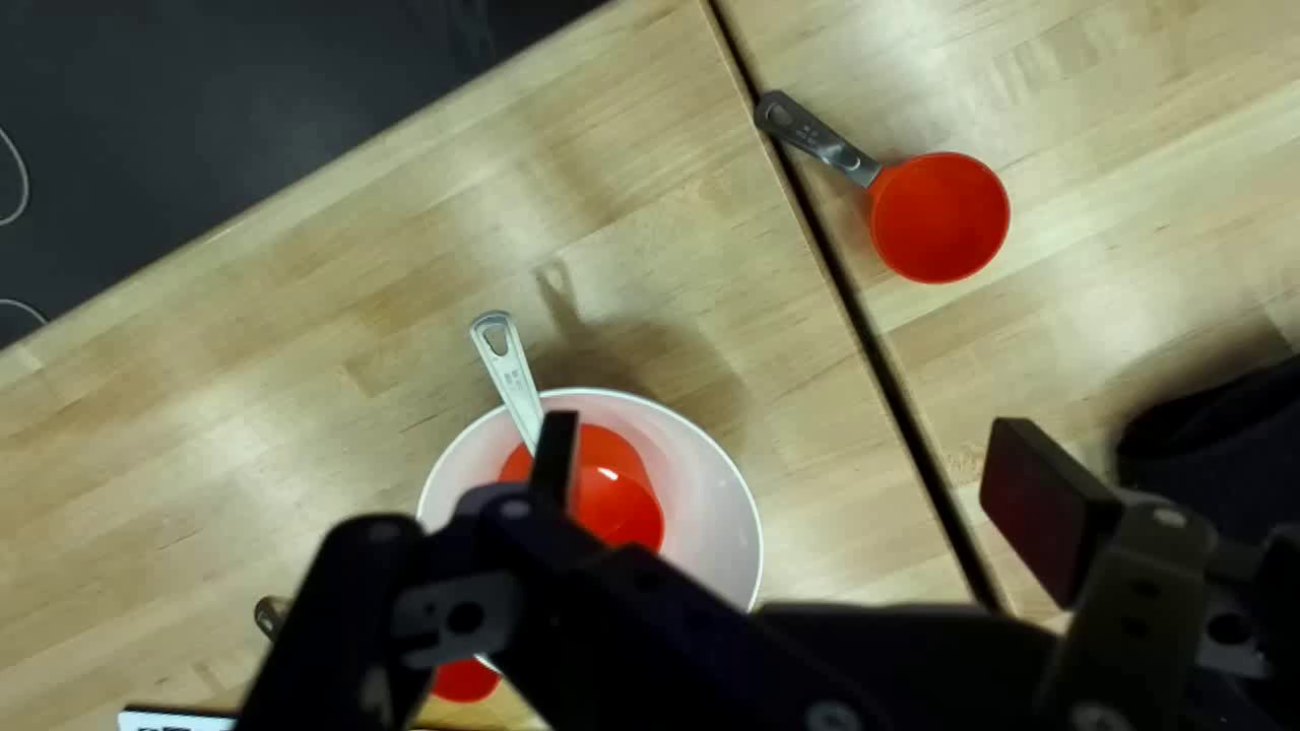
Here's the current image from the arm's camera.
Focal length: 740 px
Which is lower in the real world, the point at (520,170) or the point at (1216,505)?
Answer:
point at (520,170)
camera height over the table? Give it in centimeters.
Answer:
40.6
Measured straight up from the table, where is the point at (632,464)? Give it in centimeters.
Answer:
2.2
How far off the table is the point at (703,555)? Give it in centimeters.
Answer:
3.6
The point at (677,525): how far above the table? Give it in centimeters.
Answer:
1.9
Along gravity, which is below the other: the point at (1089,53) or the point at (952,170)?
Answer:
point at (1089,53)
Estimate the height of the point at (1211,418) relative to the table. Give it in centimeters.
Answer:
2.8
